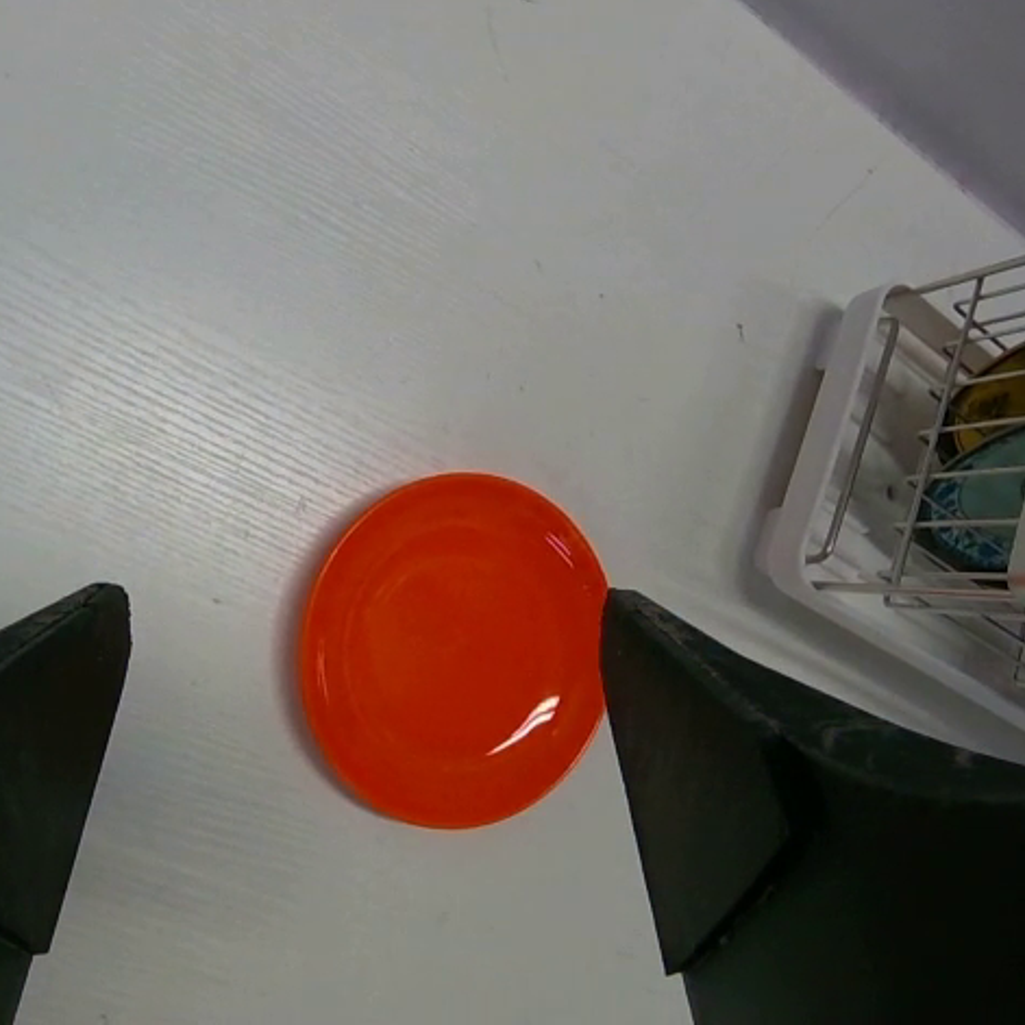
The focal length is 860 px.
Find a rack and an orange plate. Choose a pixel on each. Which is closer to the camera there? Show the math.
Rack: at (1013, 638), depth ≈ 48.7 cm
Orange plate: at (453, 699), depth ≈ 37.0 cm
Comparison: 37.0 < 48.7
Answer: orange plate
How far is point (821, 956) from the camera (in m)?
0.074
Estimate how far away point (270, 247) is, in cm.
35.6
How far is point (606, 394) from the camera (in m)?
0.416
